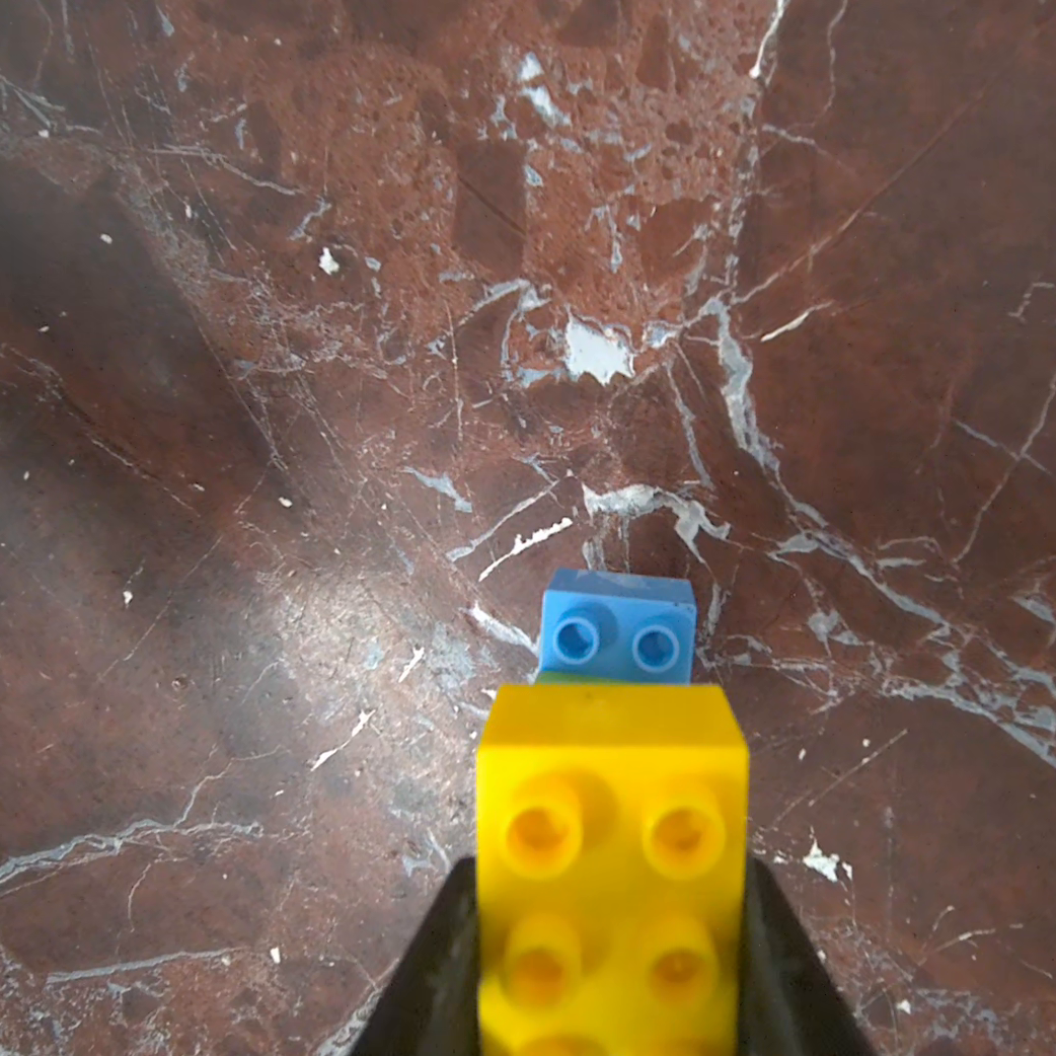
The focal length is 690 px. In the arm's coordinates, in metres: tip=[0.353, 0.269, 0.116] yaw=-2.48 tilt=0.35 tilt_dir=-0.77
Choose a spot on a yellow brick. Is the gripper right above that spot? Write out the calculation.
Yellow brick: at (609, 768)
Going straight down, the gripper lands at: (608, 888)
Error right in the image: about 0.001 m
Error up in the image: about 0.023 m
Image right, in the arm's axes = (cos(yaw), sin(yaw)) = (cos(-2.48), sin(-2.48)) = (-0.789, -0.614)
Image up, in the arm's axes = (-sin(yaw), cos(yaw)) = (0.614, -0.789)
Move = error right * image right + error up * image up = 0.001 * (-0.789, -0.614) + 0.023 * (0.614, -0.789) = (0.013, -0.019) m
Target = tip + move = (0.353, 0.269) + (0.013, -0.019) = (0.366, 0.250) m
Distance to move = sqrt(0.013^2 + (-0.019)^2) = 0.023 m
Lined up (within 0.02 m)? 0.023 >= 0.02, so no
